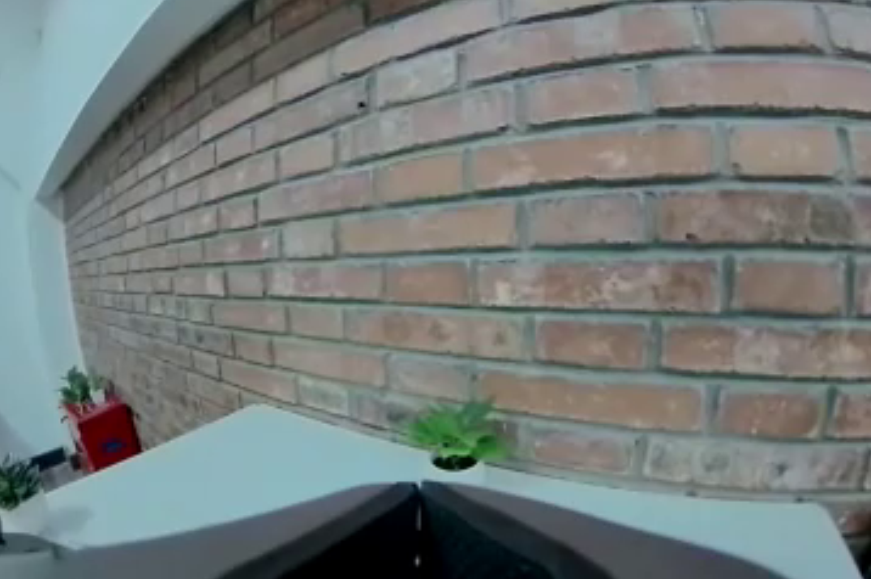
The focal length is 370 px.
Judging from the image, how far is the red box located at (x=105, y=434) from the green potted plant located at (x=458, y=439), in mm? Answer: Around 1352 mm
